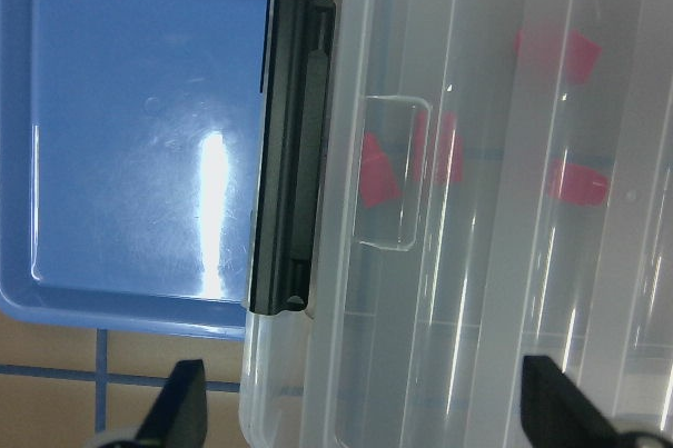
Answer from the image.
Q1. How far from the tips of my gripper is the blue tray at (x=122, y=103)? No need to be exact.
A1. 36 centimeters.

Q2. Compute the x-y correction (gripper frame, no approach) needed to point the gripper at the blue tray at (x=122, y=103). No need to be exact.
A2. 18 centimeters to the left, 9 centimeters up.

